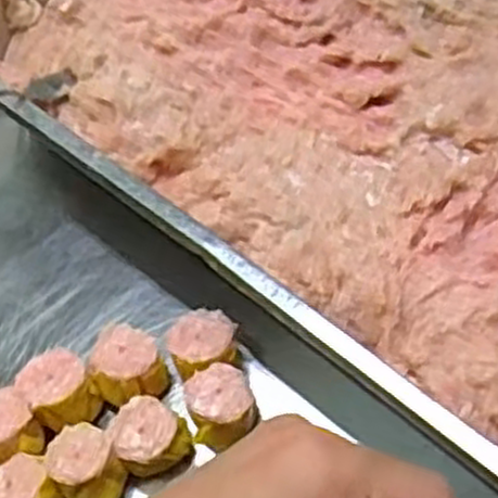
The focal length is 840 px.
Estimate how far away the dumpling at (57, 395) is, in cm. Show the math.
Endpoints: (41, 353), (92, 422)
Actual size ≈ 4.8 cm
Size in pixels = √((92 - 41)² + (422 - 353)²) = 86 px
Depth = focal length × actual size / size in pixels = 840 × 4.8 / 86 = 46.9 cm
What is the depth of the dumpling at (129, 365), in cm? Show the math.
Endpoints: (87, 366), (167, 366)
Actual size ≈ 4.5 cm
Size in pixels = 167 - 87 = 80 px
Depth = focal length × actual size / size in pixels = 840 × 4.5 / 80 = 47.2 cm
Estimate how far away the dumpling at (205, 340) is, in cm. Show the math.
Endpoints: (166, 350), (236, 326)
Actual size ≈ 4.2 cm
Size in pixels = √((236 - 166)² + (350 - 326)²) = 74 px
Depth = focal length × actual size / size in pixels = 840 × 4.2 / 74 = 47.7 cm
